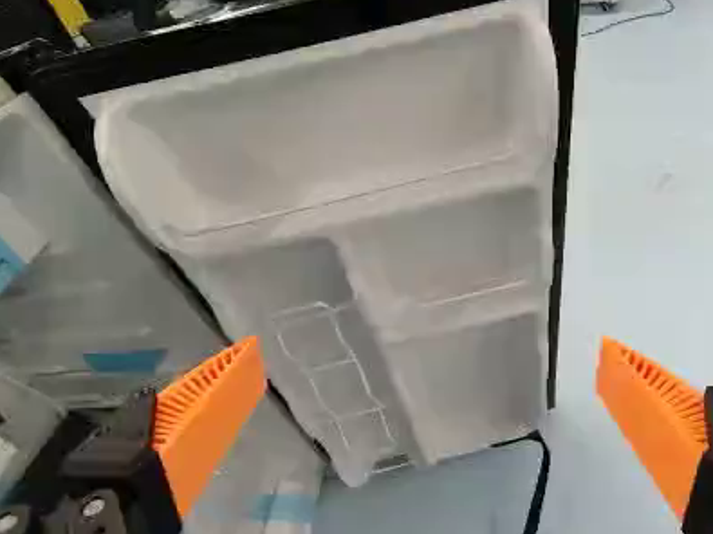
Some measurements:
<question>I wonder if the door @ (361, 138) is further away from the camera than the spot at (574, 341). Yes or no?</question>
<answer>No.</answer>
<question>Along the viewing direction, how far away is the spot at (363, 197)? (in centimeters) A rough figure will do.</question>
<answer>~43 cm.</answer>
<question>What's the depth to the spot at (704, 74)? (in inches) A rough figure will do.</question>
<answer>~63 in.</answer>
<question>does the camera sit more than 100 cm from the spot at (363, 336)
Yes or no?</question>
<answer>No.</answer>
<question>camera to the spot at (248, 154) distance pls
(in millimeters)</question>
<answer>~413 mm.</answer>
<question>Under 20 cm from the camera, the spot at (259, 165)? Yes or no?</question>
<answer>No.</answer>
